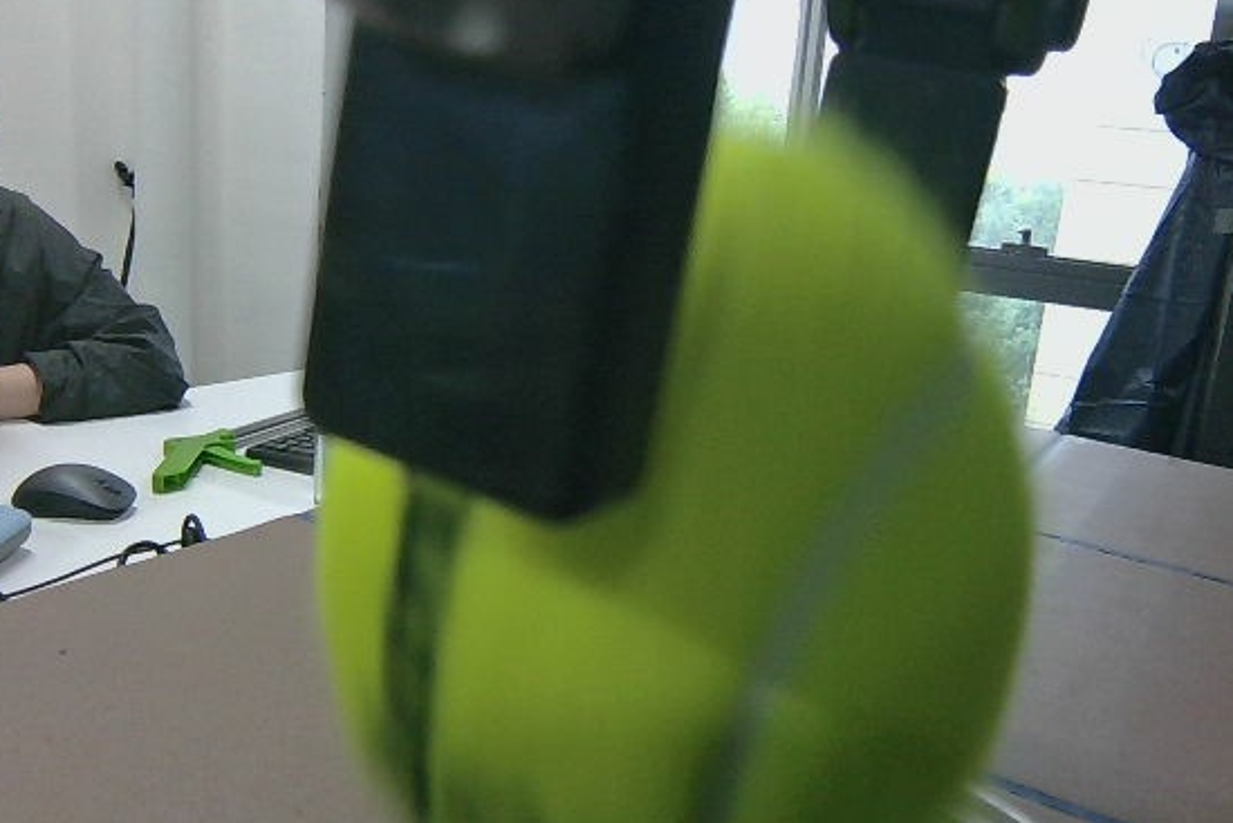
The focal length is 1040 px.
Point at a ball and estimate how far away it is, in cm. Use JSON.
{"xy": [711, 698], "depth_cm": 11.8}
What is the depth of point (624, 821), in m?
0.126
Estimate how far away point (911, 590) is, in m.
0.123
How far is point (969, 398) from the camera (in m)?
0.125
